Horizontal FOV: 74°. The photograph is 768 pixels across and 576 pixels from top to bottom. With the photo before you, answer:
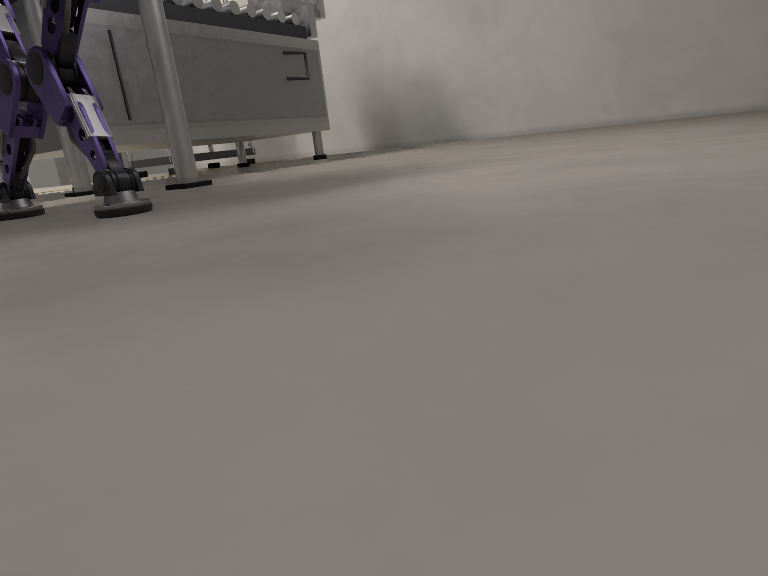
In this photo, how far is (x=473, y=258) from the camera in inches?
12.20

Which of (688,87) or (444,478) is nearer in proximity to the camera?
(444,478)

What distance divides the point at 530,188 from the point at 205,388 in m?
0.520

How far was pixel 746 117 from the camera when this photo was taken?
2103mm

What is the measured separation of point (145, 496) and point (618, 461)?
10.9cm

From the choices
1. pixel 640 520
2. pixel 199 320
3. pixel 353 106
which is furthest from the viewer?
pixel 353 106

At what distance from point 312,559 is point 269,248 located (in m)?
0.343

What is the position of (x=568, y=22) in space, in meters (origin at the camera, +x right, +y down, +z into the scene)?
(1.246, -1.793, 3.464)

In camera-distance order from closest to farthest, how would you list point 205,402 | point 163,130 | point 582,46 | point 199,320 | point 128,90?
point 205,402 → point 199,320 → point 128,90 → point 163,130 → point 582,46

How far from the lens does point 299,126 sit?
3.136 meters

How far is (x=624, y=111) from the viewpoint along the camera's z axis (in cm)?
343.8

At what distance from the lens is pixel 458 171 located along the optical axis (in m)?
1.003

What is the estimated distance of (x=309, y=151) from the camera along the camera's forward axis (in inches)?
196.04

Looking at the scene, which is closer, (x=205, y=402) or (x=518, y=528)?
(x=518, y=528)

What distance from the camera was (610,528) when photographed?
9.6 cm

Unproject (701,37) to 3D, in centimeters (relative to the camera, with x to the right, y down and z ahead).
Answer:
(192.2, -151.6, 310.4)

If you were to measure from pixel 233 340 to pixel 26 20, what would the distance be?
234.7 centimetres

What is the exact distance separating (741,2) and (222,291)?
3801 mm

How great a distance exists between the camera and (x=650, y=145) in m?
1.110

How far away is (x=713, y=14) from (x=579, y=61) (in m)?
0.774

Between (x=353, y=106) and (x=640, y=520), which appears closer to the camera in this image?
(x=640, y=520)

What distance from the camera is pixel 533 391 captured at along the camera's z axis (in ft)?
0.487

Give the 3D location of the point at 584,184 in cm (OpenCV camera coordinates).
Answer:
(23.2, -12.0, 59.2)
